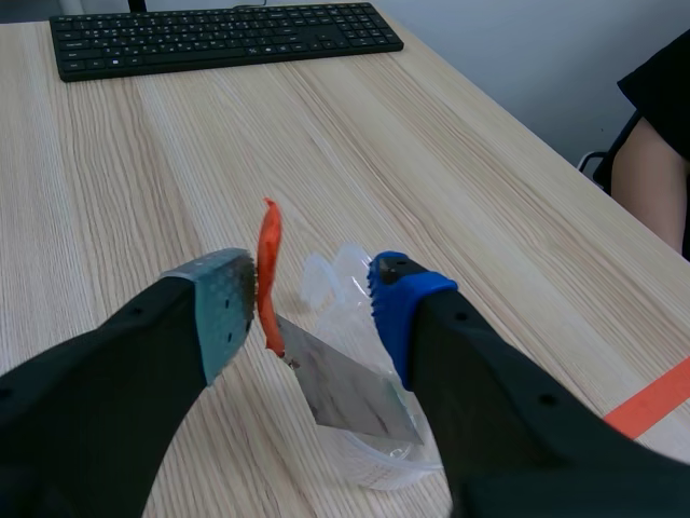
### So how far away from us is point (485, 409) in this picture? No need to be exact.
6cm, roughly.

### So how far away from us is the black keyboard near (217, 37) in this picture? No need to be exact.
51cm, roughly.

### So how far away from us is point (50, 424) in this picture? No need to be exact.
5cm, roughly.

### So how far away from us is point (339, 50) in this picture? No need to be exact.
55cm, roughly.

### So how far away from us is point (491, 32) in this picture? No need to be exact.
68cm, roughly.

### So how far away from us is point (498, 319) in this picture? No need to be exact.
32cm, roughly.

